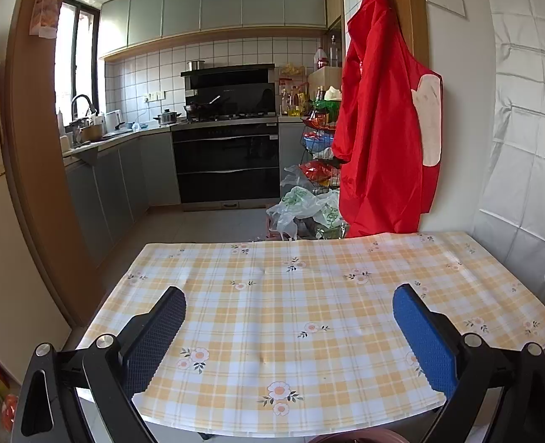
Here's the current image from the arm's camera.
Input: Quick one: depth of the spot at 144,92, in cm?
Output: Around 225.6 cm
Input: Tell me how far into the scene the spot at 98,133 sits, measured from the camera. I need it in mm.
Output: Around 1797 mm
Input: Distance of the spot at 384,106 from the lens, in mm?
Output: Around 639 mm
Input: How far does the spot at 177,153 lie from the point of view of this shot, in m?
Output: Around 2.032 m
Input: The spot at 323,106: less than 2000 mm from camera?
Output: Yes
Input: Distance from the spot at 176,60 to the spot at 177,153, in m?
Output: Around 1.083 m
